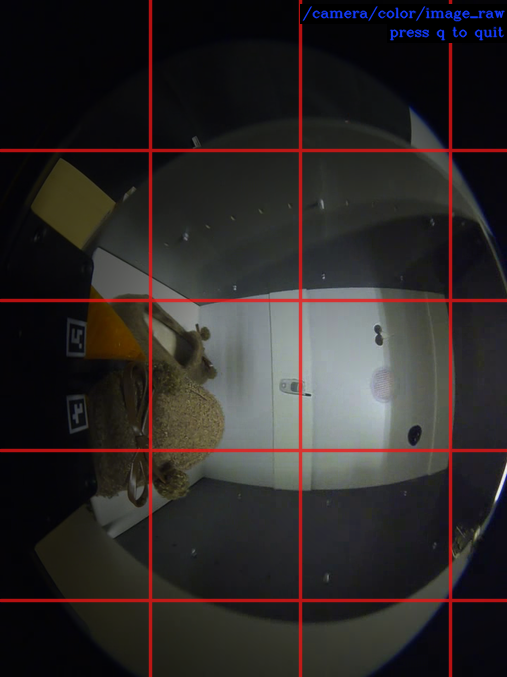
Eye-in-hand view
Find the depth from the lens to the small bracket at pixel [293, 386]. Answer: about 37.1 centimetres
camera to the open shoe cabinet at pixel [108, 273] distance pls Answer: about 21.6 centimetres
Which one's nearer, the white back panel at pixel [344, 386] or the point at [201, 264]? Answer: the point at [201, 264]
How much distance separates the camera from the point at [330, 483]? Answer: about 31.7 centimetres
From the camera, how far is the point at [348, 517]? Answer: about 21.3 centimetres
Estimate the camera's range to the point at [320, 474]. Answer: about 32.7 centimetres
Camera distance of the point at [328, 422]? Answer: about 34.4 centimetres
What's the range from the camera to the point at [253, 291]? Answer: about 40.1 centimetres
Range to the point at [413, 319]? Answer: about 32.7 centimetres
